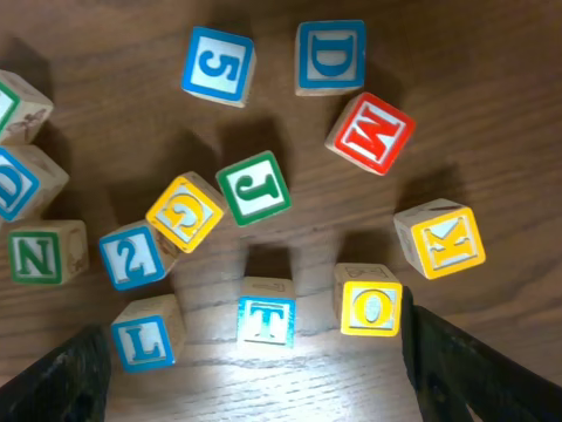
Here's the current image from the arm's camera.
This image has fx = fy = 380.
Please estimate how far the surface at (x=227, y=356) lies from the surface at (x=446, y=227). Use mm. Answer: 148 millimetres
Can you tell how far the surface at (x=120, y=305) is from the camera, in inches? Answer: 9.1 inches
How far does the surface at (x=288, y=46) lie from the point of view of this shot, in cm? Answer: 20.7 centimetres
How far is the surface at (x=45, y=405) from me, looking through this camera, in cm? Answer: 6.4 centimetres
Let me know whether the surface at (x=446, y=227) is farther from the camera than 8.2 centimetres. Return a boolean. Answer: True
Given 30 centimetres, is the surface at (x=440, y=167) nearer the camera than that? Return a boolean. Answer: True
